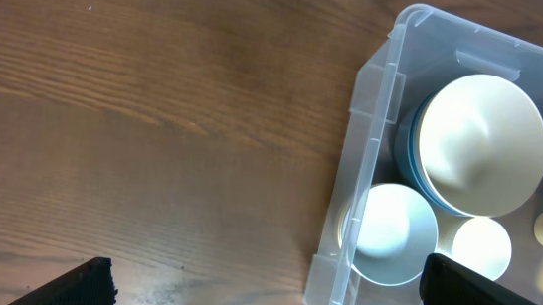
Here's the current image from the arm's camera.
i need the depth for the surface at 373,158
32.1 cm.

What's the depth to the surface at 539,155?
38.5 cm.

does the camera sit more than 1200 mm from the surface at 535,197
No.

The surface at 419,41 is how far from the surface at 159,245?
40.8 cm.

